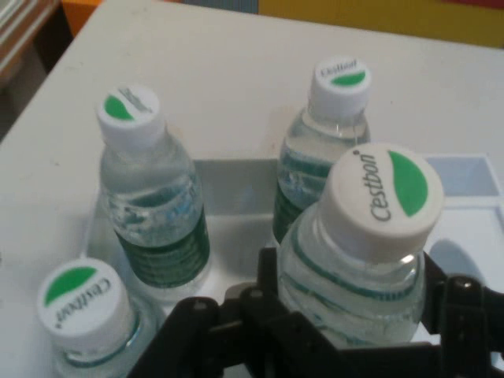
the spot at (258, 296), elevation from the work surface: 232 millimeters
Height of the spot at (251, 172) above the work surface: 64 millimeters
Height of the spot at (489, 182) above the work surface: 74 millimeters
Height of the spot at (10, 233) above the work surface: 0 millimeters
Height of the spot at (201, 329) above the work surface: 234 millimeters
